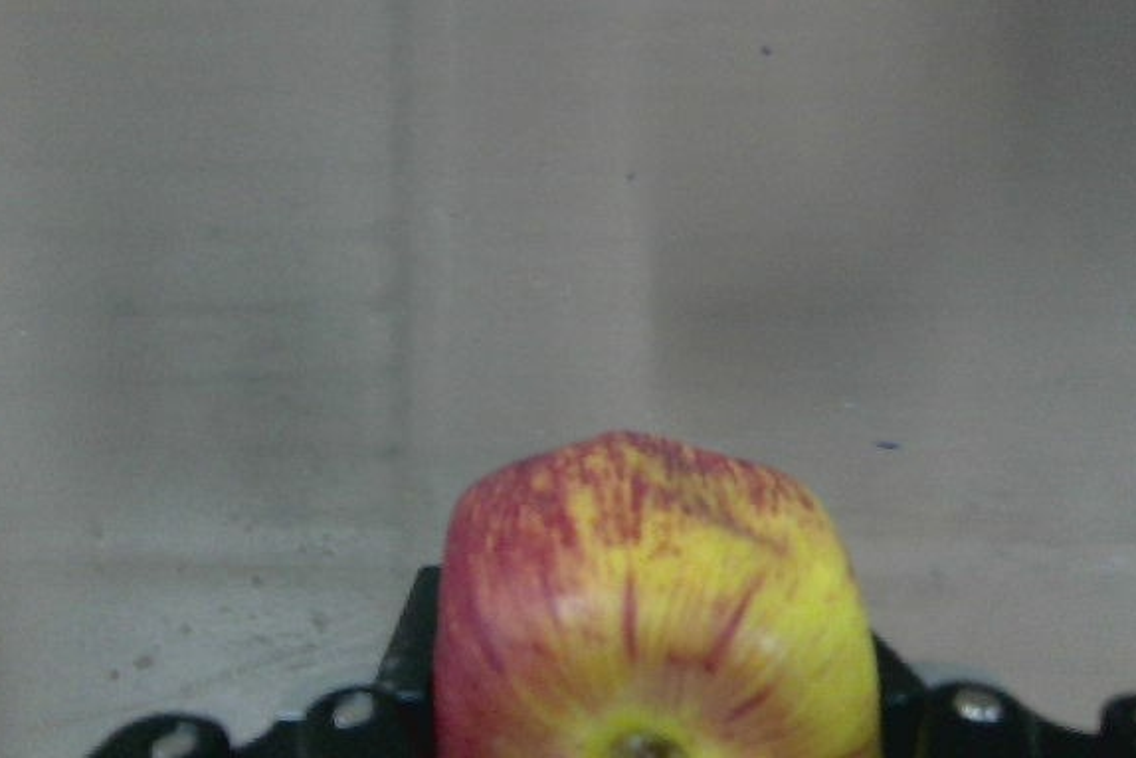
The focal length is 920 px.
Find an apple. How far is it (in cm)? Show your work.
Location: (652, 598)
Edges: (440, 595), (859, 595)
Apparent size = 859 - 440 = 419 px
Real size ~ 5.5 cm
Depth = focal length * real size / apparent size = 920 * 5.5 / 419 = 12.1 cm
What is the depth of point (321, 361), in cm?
24.7
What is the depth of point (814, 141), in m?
0.239
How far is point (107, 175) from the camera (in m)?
0.245
